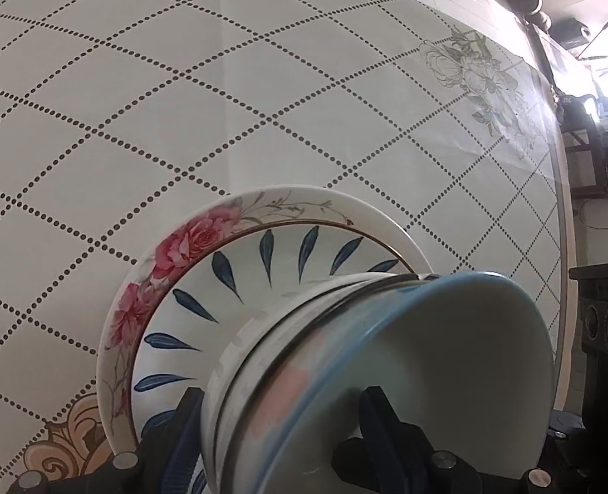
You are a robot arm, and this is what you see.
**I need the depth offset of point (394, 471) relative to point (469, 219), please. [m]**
-0.198 m

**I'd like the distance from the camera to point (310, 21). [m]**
0.221 m

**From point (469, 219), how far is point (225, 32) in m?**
0.240 m

